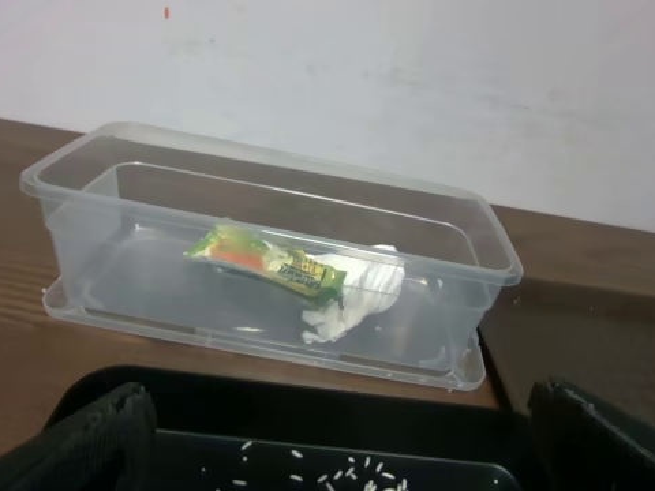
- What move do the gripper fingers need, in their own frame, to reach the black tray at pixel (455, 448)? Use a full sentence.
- 71 mm right, 156 mm down and 116 mm forward to get there.
